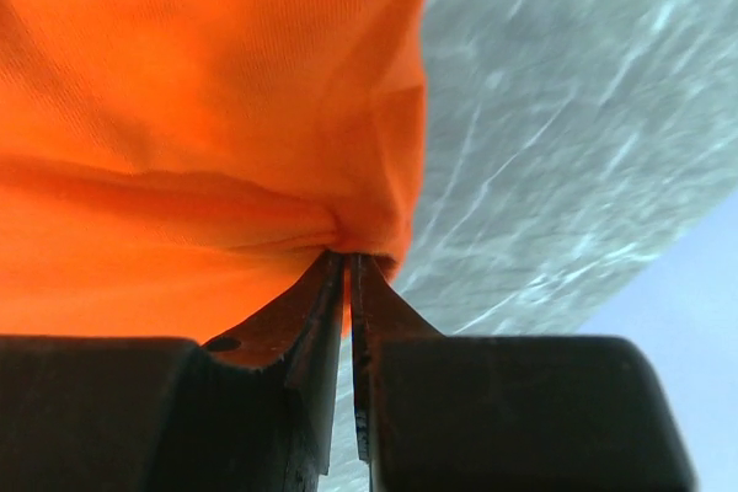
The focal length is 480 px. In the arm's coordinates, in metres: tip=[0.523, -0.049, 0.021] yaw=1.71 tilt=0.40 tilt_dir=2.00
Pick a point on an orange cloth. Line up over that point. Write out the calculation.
Orange cloth: at (194, 80)
Going straight down, the gripper lands at: (342, 246)
Offset right in the image: about -0.029 m
Offset up in the image: about 0.065 m
Image right, in the arm's axes = (cos(yaw), sin(yaw)) = (cos(1.71), sin(1.71)) = (-0.139, 0.990)
Image up, in the arm's axes = (-sin(yaw), cos(yaw)) = (-0.990, -0.139)
Move = offset right * image right + offset up * image up = -0.029 * (-0.139, 0.990) + 0.065 * (-0.990, -0.139) = (-0.060, -0.038) m
Target = tip + move = (0.523, -0.049) + (-0.060, -0.038) = (0.463, -0.087) m
Distance to move = sqrt((-0.060)^2 + (-0.038)^2) = 0.071 m
Already lined up (within 0.02 m)? 0.071 >= 0.02, so no
